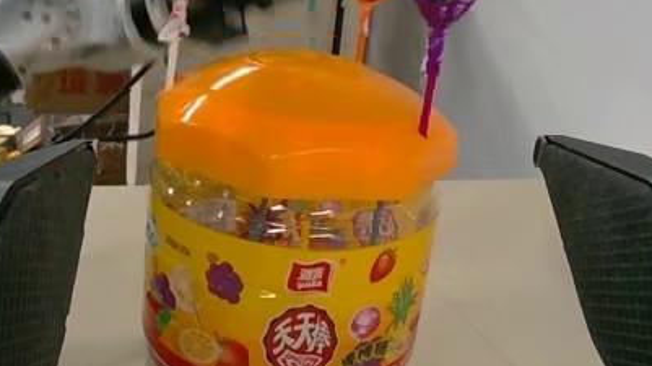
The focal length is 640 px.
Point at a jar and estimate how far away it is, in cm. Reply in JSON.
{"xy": [291, 233], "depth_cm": 26.7}
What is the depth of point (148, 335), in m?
0.313
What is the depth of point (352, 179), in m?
0.266
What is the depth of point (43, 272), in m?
0.078
